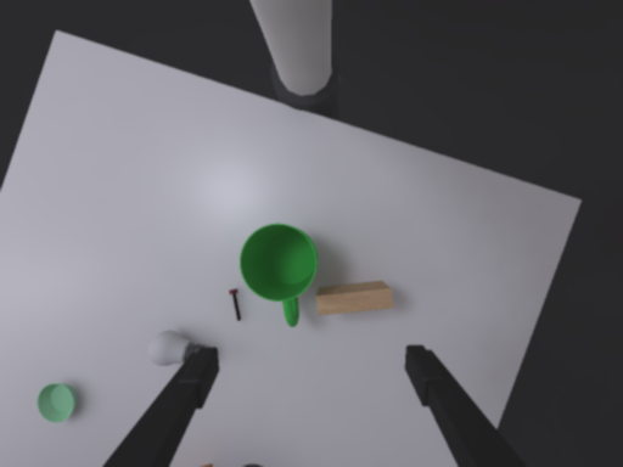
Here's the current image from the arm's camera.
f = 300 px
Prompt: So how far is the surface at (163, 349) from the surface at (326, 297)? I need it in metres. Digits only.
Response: 0.214

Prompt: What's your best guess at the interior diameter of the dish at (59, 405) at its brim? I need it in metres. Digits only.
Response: 0.051

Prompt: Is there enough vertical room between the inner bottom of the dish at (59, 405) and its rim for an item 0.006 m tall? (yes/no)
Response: yes

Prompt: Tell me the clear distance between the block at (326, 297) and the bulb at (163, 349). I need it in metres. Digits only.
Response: 0.153

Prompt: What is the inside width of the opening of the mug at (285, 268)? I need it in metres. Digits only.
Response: 0.079

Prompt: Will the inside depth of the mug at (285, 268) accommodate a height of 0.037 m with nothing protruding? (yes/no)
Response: yes

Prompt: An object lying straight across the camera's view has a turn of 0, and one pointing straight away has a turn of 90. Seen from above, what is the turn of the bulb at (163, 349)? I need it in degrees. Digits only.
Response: 9

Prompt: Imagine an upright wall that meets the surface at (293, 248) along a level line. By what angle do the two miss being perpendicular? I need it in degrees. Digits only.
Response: 0

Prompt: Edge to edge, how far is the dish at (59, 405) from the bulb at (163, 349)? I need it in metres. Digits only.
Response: 0.133

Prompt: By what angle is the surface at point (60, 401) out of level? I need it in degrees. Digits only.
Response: 1

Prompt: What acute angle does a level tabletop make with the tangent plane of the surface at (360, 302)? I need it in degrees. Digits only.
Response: 0

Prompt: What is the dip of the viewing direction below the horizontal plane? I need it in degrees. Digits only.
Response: 85

